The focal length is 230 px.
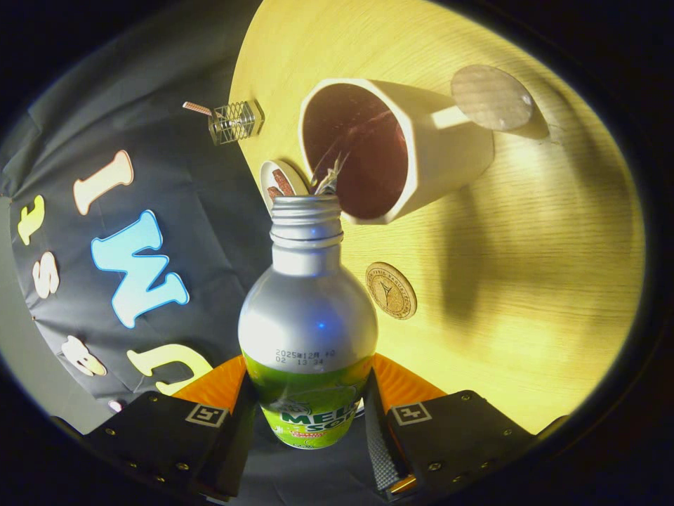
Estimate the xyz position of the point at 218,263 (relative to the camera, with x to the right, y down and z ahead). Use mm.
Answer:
(-346, 32, 613)

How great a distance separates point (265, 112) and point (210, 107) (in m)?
0.43

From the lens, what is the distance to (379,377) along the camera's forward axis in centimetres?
10.2

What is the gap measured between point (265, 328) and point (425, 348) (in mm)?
291

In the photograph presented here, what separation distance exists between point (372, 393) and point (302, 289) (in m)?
0.07

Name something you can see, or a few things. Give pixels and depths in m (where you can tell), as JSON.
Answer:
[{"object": "cup", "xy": [409, 152]}, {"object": "bottle", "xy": [307, 320], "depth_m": 0.078}]

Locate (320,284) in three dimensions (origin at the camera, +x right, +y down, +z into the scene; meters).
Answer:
(-0.006, 0.014, 0.084)

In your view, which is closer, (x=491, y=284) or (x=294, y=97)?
(x=491, y=284)

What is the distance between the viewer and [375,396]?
0.09m

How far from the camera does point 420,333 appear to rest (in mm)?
292

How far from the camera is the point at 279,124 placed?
0.37 m

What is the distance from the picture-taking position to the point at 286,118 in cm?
34.2

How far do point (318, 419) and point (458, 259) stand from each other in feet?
0.66

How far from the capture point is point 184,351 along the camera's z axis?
552mm

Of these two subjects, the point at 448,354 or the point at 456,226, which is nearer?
the point at 456,226

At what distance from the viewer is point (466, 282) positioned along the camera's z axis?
210 millimetres

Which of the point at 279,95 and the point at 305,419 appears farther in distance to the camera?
the point at 279,95

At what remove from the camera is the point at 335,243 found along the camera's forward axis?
0.09 metres
